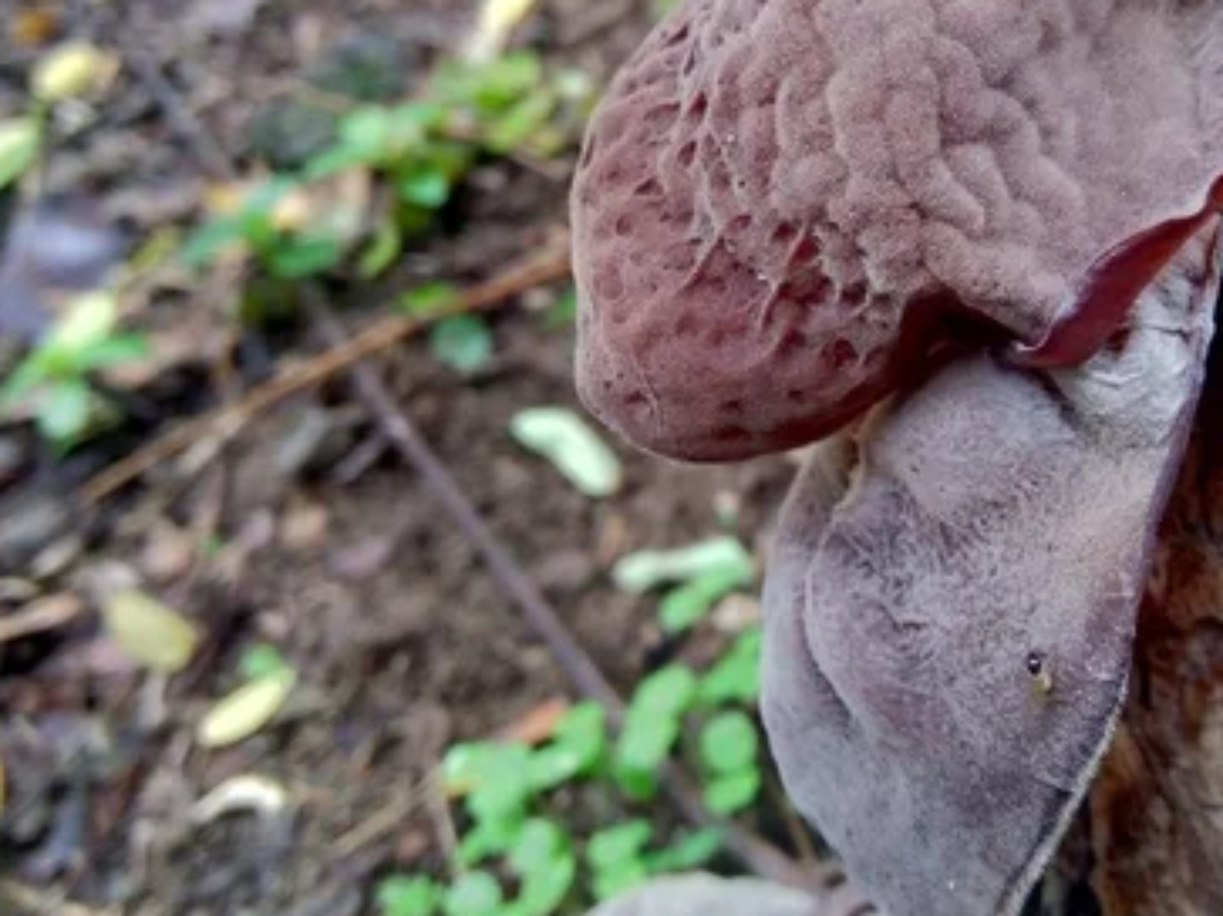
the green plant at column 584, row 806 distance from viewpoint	32.8 centimeters
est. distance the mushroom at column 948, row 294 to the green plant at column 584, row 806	16.4 centimeters
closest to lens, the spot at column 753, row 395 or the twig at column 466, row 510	the spot at column 753, row 395
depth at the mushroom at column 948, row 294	19.1 centimeters
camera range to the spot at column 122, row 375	40.8 centimeters
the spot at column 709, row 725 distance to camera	32.4 centimeters
